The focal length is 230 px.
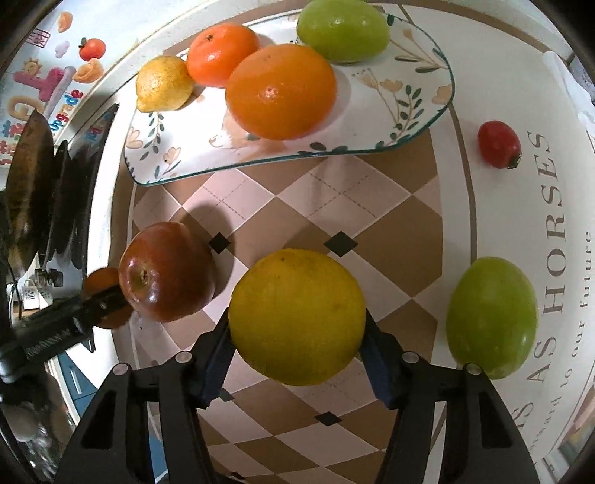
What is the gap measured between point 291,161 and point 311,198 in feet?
0.094

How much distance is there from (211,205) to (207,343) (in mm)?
106

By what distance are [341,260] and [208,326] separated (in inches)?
4.19

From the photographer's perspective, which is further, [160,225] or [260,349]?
[160,225]

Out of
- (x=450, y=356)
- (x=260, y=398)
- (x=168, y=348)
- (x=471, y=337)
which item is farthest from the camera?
(x=168, y=348)

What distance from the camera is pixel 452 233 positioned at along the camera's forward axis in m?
0.111

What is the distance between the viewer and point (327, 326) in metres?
0.076

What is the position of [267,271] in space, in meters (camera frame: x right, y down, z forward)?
(-0.011, 0.007, 0.086)

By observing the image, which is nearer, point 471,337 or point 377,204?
point 471,337

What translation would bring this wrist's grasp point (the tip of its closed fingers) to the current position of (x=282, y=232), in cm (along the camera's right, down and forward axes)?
(-0.9, -4.9, 1.1)

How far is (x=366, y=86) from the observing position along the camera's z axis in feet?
0.388

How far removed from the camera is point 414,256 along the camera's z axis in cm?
11.7

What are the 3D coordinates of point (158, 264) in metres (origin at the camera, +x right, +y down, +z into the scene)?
(-0.072, 0.006, 0.105)

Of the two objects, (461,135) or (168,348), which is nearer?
(461,135)

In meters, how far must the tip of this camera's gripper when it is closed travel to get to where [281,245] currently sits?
0.043

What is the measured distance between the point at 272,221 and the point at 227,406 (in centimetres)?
14.9

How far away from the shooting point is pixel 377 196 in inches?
4.89

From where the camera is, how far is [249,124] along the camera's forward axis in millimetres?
105

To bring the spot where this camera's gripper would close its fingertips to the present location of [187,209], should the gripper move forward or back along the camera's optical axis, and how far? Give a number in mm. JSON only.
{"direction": "forward", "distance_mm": 34}

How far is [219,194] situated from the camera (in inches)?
6.08

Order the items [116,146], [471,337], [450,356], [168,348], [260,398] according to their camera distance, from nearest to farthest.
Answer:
[471,337], [450,356], [260,398], [168,348], [116,146]

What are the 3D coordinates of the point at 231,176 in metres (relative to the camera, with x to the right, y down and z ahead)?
(-0.046, -0.054, 0.153)

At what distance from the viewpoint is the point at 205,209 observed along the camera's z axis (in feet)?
0.518

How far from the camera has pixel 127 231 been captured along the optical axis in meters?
0.189

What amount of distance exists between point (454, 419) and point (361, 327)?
0.174 feet

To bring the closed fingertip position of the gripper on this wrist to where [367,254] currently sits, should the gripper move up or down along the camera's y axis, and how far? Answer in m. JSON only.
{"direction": "up", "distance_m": 0.036}

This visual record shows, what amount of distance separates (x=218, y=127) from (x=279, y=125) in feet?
0.255
